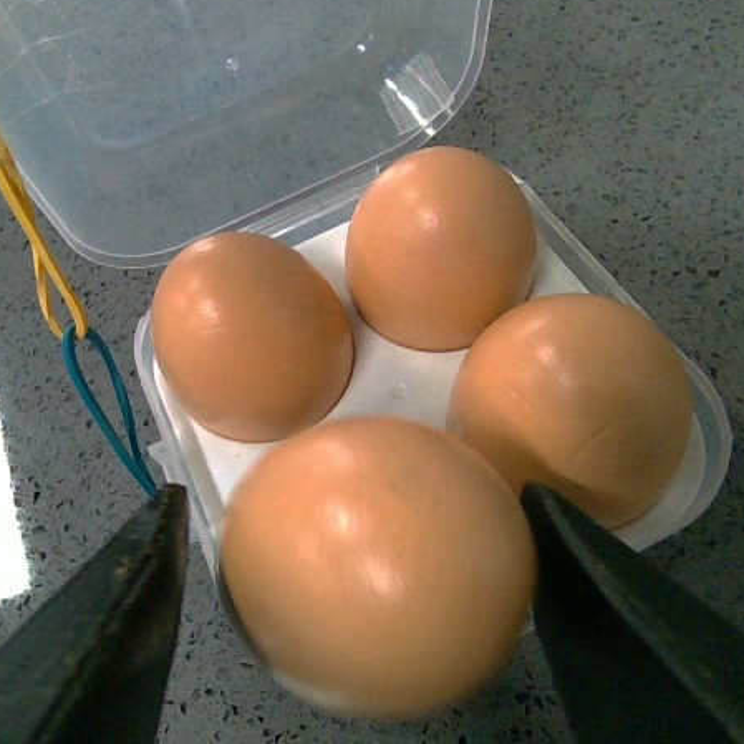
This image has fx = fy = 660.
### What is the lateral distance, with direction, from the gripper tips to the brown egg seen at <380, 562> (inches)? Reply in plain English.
Around 0.1 in to the right.

